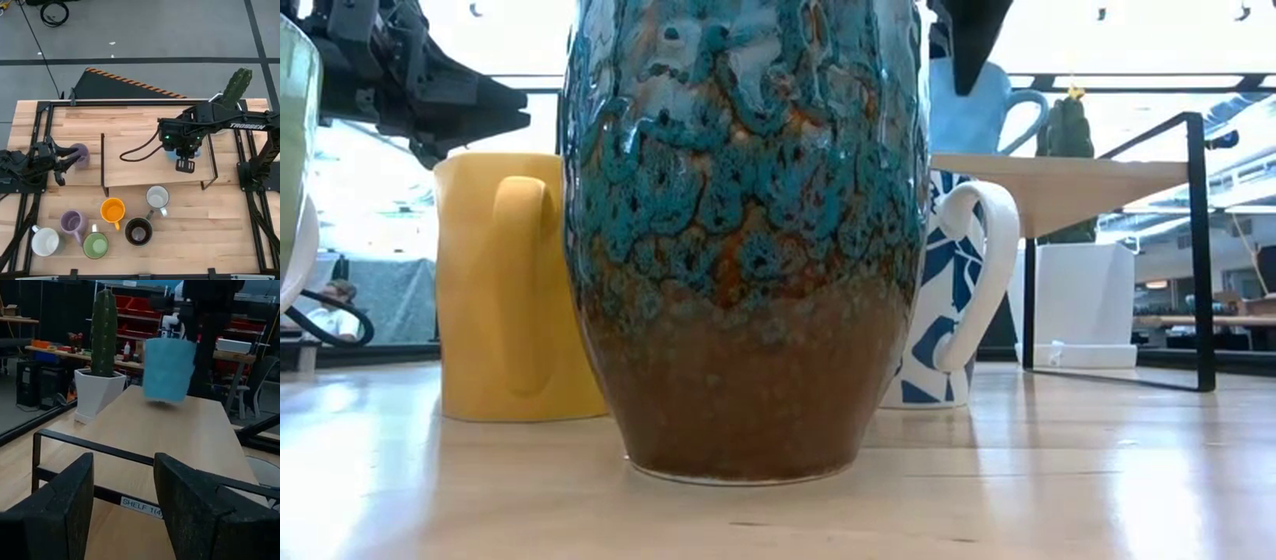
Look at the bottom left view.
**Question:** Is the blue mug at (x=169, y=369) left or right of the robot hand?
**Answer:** right

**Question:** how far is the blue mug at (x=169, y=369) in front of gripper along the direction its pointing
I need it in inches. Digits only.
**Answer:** 12.1

